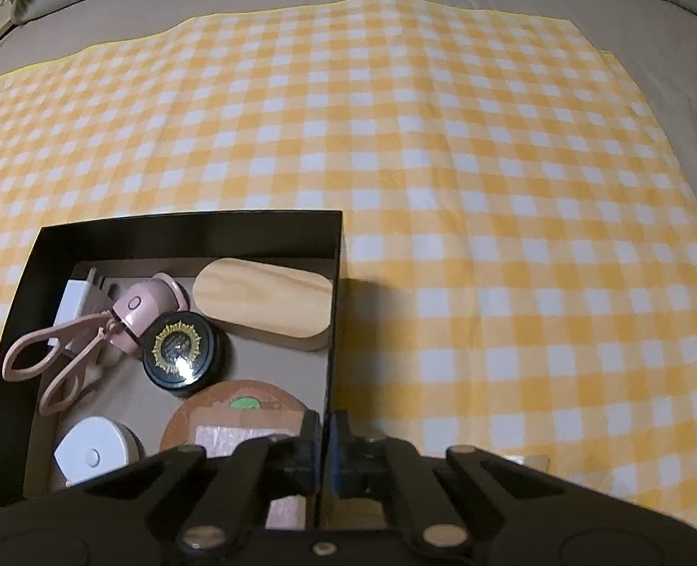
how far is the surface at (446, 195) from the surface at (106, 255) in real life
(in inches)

9.4 in

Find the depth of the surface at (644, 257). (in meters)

It's 0.256 m away.

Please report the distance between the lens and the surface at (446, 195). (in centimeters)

28.6 cm or so.

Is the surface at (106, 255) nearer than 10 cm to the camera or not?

Nope

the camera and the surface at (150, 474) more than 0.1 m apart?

Nope

